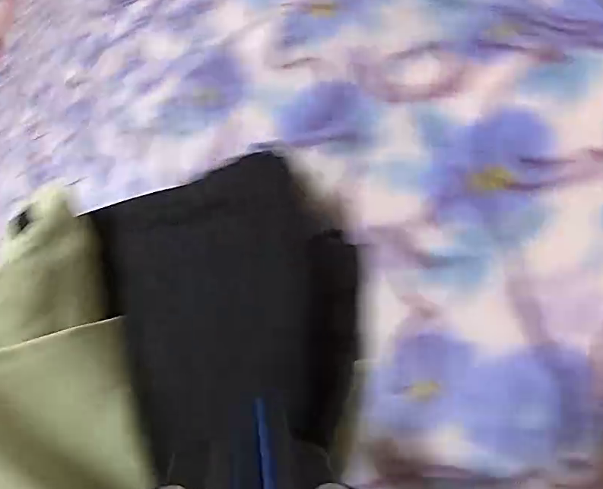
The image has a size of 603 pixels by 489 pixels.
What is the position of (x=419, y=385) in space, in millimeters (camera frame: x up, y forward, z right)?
(-50, 161, 44)

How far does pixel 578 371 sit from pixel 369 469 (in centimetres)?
8.5

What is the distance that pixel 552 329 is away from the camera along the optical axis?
0.455ft

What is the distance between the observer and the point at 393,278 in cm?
17.9

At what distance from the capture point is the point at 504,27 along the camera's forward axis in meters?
0.17

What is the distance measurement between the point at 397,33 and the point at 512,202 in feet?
0.33

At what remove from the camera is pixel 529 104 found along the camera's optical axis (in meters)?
0.16

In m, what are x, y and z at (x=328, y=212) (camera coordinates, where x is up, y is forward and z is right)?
(0.014, 0.203, 0.012)

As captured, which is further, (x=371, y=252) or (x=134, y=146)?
(x=134, y=146)

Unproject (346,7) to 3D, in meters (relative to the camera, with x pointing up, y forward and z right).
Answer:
(0.128, 0.229, 0.027)

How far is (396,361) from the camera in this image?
0.17 m

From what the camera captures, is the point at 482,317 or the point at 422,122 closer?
the point at 482,317

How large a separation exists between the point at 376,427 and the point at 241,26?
251 mm

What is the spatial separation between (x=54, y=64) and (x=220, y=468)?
25.67 inches

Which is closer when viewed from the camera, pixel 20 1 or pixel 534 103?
pixel 534 103

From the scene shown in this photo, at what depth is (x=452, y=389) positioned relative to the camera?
6.01 inches

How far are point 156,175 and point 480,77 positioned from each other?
20.8 centimetres

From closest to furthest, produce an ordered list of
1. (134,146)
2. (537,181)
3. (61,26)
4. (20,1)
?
(537,181), (134,146), (61,26), (20,1)

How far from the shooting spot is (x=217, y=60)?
11.28 inches

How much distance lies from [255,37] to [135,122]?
4.93 inches

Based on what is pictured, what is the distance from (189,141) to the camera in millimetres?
277

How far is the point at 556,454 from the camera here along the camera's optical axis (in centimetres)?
12.5

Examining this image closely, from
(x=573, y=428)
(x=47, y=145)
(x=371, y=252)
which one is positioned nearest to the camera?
(x=573, y=428)
